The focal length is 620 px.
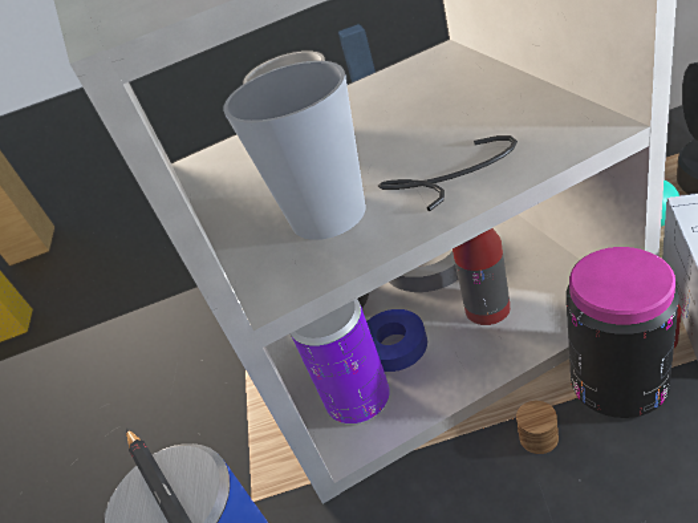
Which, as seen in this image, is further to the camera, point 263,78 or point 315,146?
point 263,78

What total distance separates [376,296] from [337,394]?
18.4 cm

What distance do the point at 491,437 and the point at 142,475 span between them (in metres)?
0.328

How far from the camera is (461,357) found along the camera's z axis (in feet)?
2.040

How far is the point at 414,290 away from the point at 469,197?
0.243 metres

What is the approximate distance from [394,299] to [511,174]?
0.261m

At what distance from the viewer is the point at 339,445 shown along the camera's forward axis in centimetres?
58.2

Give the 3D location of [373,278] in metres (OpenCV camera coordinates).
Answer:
(0.018, 0.012, 0.450)

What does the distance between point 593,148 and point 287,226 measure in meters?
0.253

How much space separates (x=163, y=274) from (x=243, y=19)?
2394 mm

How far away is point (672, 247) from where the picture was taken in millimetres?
612

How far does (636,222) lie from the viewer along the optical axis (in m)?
0.560

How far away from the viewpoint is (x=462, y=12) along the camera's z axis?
0.672m

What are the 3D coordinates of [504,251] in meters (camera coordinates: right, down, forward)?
(0.182, -0.012, 0.724)

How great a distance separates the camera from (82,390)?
2.505ft

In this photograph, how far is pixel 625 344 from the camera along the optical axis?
18.79 inches

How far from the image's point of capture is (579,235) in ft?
2.166

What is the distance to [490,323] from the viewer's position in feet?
2.108

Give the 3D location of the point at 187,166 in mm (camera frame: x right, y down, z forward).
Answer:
(-166, -98, 650)
